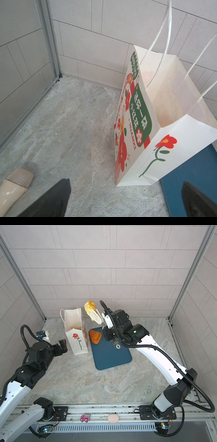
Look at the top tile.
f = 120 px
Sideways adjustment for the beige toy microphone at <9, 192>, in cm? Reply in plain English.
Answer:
Measured sideways from the fingers, the position of the beige toy microphone at <9, 192> is 25.3 cm to the left.
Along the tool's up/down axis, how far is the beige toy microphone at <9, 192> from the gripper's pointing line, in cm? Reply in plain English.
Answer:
Looking through the wrist camera, the vertical separation between the gripper's forward line and the beige toy microphone at <9, 192> is 17.0 cm down.
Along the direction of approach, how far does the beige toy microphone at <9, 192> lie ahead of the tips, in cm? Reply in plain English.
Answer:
The gripper's remaining advance to be level with the beige toy microphone at <9, 192> is 10.9 cm.
